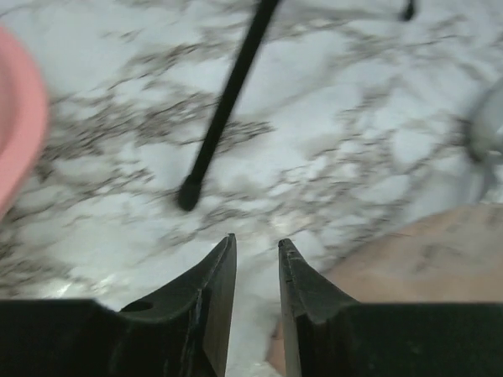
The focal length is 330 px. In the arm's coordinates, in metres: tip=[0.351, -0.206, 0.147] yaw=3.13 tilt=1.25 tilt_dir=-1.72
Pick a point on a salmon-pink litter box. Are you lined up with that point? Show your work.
Salmon-pink litter box: pixel (23, 96)
Where the gripper would land, going straight down: (202, 280)
Error right in the image ≈ -0.115 m
Error up in the image ≈ 0.078 m
Image right, in the arm's axes = (cos(yaw), sin(yaw)) = (cos(3.13), sin(3.13)) = (-1.000, 0.012)
Image up, in the arm's axes = (-sin(yaw), cos(yaw)) = (-0.012, -1.000)
Move = error right × image right + error up × image up = -0.115 × (-1.000, 0.012) + 0.078 × (-0.012, -1.000) = (0.114, -0.079) m
Target = tip + move = (0.351, -0.206) + (0.114, -0.079) = (0.465, -0.285) m
Length of the move = √(0.114² + (-0.079)²) = 0.139 m
Lined up (within 0.02 m)? 0.139 ≥ 0.02, so no
